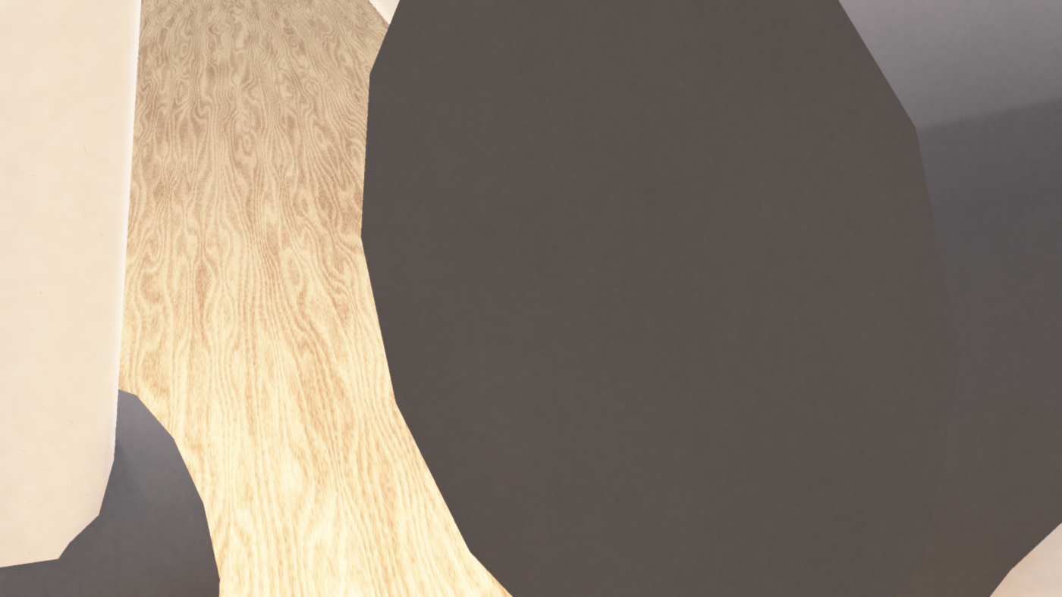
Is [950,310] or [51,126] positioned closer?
[950,310]

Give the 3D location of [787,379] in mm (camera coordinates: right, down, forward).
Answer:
(24, 8, 209)

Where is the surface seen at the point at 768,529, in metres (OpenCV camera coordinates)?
(0.023, 0.023, 0.215)

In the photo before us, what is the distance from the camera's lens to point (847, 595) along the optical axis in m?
0.208

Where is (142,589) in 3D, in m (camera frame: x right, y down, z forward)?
(-0.100, 0.075, 0.566)

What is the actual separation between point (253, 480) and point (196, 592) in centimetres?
56.4

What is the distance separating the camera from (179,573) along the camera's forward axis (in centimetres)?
57.3

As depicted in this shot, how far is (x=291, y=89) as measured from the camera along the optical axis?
261.4 cm

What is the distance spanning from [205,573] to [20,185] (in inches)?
5.13

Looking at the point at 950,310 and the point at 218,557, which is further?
the point at 218,557

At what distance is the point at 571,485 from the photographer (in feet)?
0.781

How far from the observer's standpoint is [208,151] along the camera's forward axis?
86.55 inches

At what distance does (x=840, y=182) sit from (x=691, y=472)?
3.9 centimetres

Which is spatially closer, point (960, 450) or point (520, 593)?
point (960, 450)

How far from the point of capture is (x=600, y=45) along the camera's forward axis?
22.1 cm

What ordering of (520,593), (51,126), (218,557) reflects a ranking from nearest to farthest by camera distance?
(520,593), (51,126), (218,557)

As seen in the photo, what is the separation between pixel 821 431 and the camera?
20.6 centimetres

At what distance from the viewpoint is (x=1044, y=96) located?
7.93 inches

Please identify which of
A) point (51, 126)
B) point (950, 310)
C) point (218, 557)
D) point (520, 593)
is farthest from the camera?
point (218, 557)

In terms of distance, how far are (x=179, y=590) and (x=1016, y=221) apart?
0.408m

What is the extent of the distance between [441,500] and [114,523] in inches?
20.89

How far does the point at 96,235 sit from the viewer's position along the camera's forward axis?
1.708 feet

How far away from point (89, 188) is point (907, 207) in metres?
0.347
